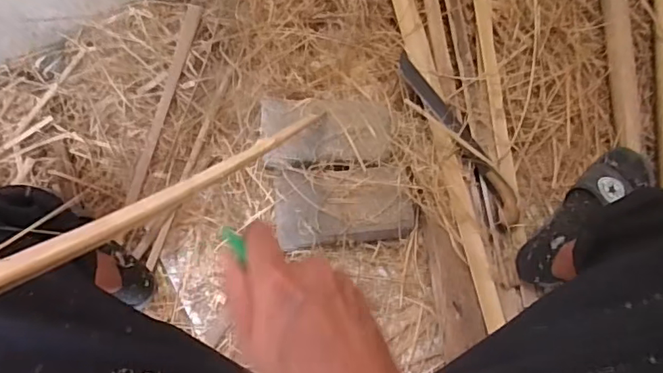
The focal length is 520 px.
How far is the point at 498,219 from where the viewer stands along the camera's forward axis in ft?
2.625

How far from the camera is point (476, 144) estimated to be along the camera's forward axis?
2.778 ft

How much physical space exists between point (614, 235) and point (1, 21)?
92.4 cm

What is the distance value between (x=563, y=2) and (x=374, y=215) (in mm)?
531

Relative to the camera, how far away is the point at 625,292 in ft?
1.309

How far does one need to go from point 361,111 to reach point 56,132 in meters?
0.514

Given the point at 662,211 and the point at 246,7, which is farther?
the point at 246,7

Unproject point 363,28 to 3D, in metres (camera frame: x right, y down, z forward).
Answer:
(0.058, -0.283, 0.942)

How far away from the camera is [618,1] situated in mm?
902

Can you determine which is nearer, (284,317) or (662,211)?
(284,317)

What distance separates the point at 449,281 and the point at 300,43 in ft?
1.546

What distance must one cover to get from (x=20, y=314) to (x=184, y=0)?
0.745 m

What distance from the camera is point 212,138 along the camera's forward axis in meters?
0.884

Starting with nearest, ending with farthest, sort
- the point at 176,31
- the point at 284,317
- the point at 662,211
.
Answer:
1. the point at 284,317
2. the point at 662,211
3. the point at 176,31

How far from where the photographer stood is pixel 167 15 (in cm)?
94.1

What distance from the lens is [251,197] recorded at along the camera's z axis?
0.844 meters

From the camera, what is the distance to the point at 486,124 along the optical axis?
0.858m

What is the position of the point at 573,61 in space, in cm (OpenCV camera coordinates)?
(42.4, -21.8, 90.7)

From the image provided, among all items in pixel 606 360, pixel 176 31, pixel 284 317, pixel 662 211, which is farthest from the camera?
pixel 176 31

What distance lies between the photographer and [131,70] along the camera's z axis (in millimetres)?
914

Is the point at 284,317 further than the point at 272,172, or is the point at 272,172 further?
the point at 272,172

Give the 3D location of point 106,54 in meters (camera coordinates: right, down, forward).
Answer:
(-0.392, -0.230, 0.921)

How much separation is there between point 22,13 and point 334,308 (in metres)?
0.813
